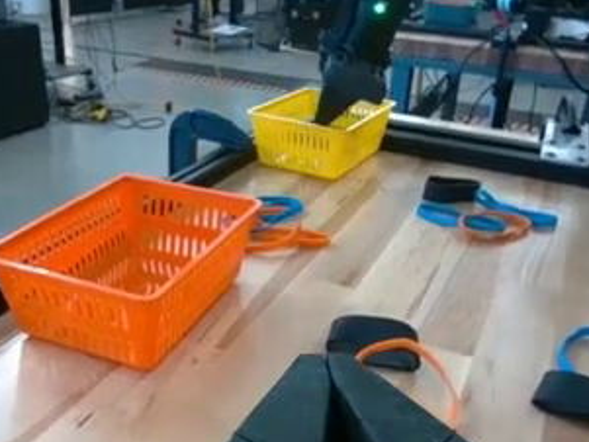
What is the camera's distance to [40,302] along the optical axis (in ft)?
1.110

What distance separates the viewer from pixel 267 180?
640 mm

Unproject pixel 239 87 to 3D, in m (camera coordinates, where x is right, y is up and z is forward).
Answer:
(-0.420, 1.007, 4.908)

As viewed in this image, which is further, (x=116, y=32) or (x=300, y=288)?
(x=116, y=32)

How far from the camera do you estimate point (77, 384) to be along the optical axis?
330mm

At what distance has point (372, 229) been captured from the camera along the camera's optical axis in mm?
545

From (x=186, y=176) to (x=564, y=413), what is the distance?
1.270ft

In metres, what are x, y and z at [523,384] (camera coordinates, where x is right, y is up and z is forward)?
(0.130, -0.094, 0.359)

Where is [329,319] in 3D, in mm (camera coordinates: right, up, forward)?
(23, -65, 409)

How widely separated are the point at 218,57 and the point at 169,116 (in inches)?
70.41

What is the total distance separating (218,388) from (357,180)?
0.362m

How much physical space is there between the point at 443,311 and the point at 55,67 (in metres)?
4.464

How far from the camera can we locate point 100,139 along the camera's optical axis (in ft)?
11.759

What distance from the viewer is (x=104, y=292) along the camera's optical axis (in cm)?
31.4

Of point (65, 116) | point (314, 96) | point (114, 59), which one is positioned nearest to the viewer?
point (314, 96)

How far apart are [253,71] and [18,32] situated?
7.339 ft

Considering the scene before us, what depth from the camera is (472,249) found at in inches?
20.64

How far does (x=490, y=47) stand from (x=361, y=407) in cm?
178.9

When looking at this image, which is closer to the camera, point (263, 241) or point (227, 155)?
point (263, 241)

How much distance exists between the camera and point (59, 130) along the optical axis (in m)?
3.680

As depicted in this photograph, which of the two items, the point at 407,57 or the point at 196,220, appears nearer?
the point at 196,220

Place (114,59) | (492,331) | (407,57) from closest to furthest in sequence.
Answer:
(492,331) → (407,57) → (114,59)

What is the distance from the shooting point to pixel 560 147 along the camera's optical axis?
733 millimetres
